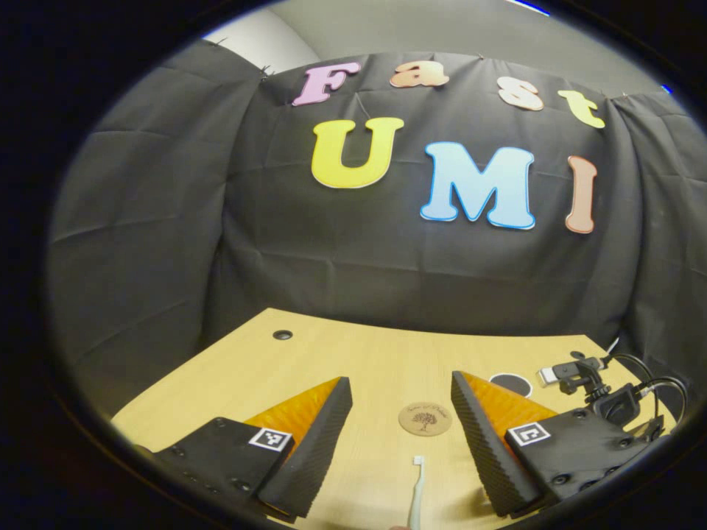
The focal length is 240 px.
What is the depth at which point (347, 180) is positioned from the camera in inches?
33.63

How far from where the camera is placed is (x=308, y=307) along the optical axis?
0.973 metres

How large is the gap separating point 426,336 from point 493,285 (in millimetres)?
338

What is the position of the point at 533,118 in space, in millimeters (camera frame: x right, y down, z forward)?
(697, -732, 584)

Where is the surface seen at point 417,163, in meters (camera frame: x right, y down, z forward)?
(0.217, -0.433, 0.778)

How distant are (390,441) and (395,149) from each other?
0.985 m

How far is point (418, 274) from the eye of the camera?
0.833 m

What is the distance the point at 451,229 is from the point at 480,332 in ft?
1.563

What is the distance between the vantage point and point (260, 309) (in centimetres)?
104.5

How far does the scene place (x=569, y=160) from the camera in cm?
56.3

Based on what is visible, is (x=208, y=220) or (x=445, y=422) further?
(x=208, y=220)

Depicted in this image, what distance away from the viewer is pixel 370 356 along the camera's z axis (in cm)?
61.4

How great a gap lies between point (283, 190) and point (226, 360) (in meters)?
0.754

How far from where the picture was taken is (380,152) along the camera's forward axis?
0.806 metres

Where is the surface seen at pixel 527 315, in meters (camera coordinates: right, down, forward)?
(0.679, 0.225, 0.727)

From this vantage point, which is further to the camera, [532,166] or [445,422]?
[532,166]

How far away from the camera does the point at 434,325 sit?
0.844 m

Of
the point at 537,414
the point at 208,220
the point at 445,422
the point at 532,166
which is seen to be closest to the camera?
the point at 537,414

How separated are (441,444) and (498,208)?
2.721ft

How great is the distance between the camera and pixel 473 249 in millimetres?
764

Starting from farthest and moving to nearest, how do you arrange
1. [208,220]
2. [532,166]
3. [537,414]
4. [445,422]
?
1. [208,220]
2. [532,166]
3. [445,422]
4. [537,414]

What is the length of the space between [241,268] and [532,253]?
1.246 meters

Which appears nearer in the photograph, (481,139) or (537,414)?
(537,414)
